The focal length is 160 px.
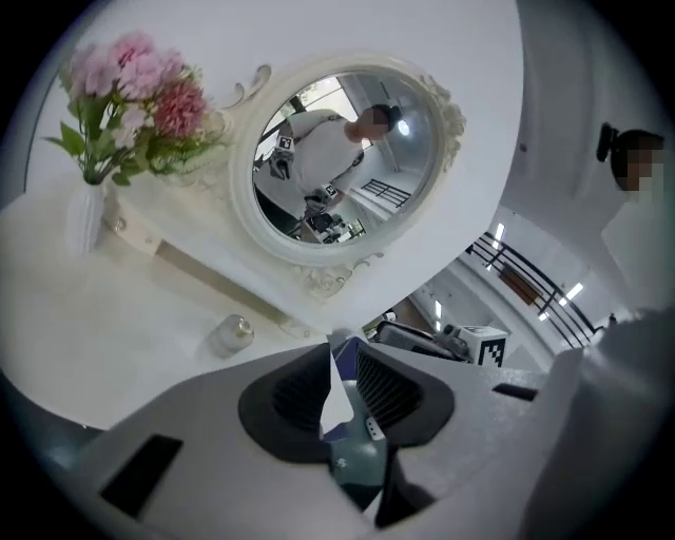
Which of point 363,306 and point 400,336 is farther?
point 363,306

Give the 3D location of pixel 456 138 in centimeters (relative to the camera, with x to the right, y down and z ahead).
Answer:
(35.1, -38.6, 33.2)

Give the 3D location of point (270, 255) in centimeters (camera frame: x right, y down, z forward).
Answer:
(-18.6, -3.1, 41.1)

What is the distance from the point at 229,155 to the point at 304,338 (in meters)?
0.536

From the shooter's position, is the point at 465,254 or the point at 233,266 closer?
the point at 233,266

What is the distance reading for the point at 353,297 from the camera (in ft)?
2.298

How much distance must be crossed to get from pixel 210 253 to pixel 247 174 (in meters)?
0.180

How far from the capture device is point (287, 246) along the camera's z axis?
0.418m

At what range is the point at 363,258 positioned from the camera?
54.0 cm

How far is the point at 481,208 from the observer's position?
679mm

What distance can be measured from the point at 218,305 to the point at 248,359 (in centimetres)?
13.9

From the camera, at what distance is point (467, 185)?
50.8cm

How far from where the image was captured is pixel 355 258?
0.527m

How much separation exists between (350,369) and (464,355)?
71.8cm

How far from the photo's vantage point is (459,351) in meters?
0.175

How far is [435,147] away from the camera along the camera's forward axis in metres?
0.382

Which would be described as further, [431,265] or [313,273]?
[431,265]

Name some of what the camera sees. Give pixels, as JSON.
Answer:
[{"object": "small clear bottle", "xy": [230, 334]}]
